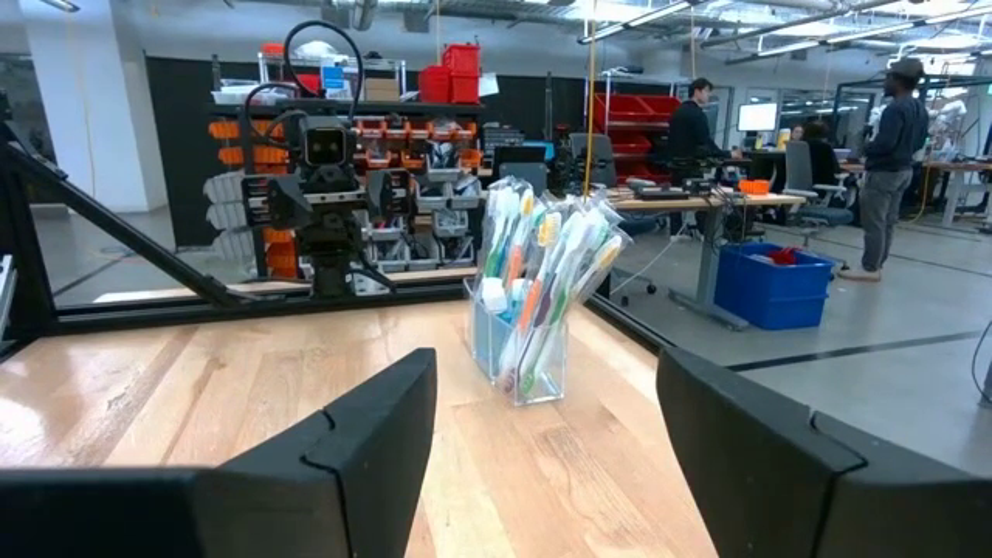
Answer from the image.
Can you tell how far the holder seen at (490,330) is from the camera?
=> About 51.4 centimeters.
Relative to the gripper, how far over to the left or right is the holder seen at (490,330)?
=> Left 1.9 centimeters.
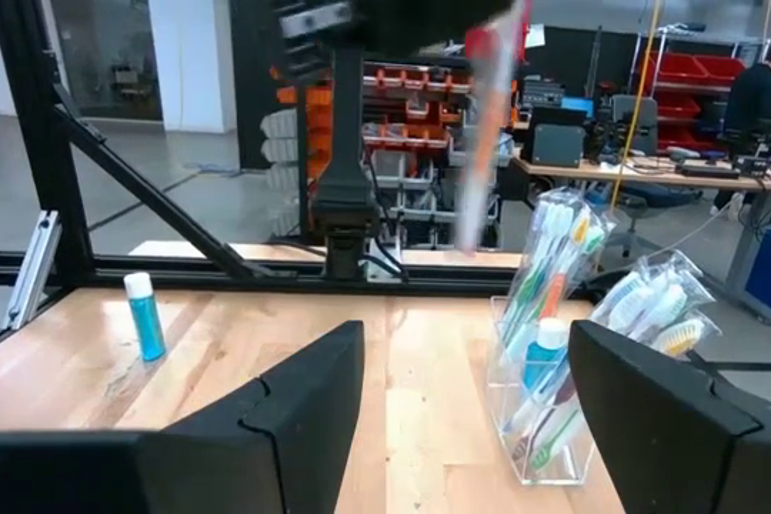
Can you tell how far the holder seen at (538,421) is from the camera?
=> About 35.9 centimeters.
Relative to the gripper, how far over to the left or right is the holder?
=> Right 8.0 centimeters.
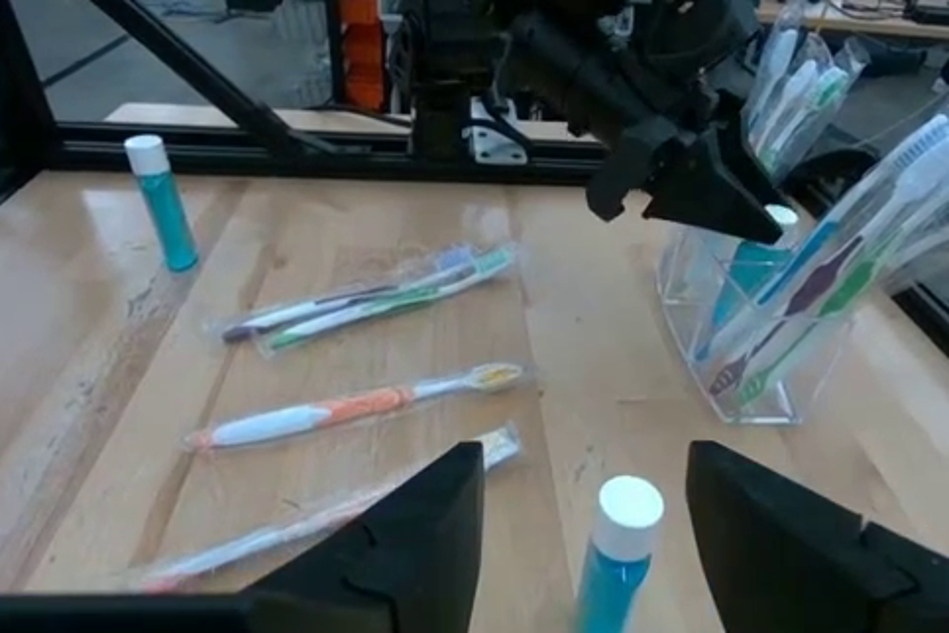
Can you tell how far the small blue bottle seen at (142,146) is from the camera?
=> About 41.0 centimeters.
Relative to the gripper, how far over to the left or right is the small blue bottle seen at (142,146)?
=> Left 26.0 centimeters.
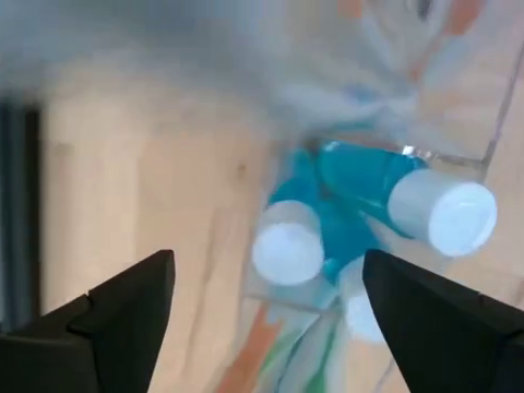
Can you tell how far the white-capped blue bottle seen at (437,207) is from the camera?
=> About 9.4 centimeters.
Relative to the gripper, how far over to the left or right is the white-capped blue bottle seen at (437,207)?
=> Right 4.4 centimeters.
